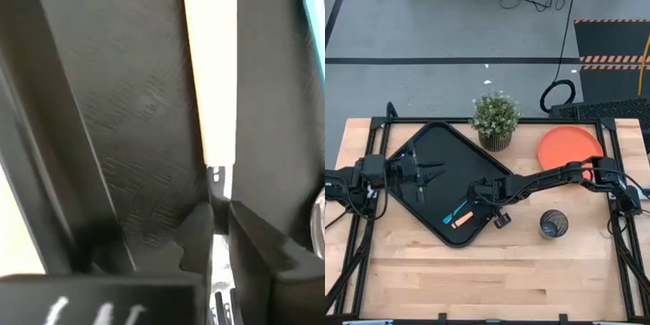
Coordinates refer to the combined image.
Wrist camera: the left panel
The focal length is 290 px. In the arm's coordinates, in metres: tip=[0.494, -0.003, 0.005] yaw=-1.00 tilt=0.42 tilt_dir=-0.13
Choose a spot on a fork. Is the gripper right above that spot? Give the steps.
Fork: pixel (211, 90)
Where the gripper would land: (212, 212)
Offset right in the picture ≈ -0.004 m
Offset up in the picture ≈ 0.043 m
Picture right, in the arm's axes = (cos(yaw), sin(yaw)) = (cos(-1.00), sin(-1.00)) = (0.540, -0.841)
Picture up, in the arm's axes = (-sin(yaw), cos(yaw)) = (0.841, 0.540)
Move = offset right * picture right + offset up * picture up = -0.004 * (0.540, -0.841) + 0.043 * (0.841, 0.540) = (0.034, 0.027) m
New position = tip + move = (0.494, -0.003) + (0.034, 0.027) = (0.528, 0.024) m
Length of the move = sqrt(0.034^2 + 0.027^2) = 0.043 m
Lined up (within 0.02 m)? 0.043 >= 0.02, so no
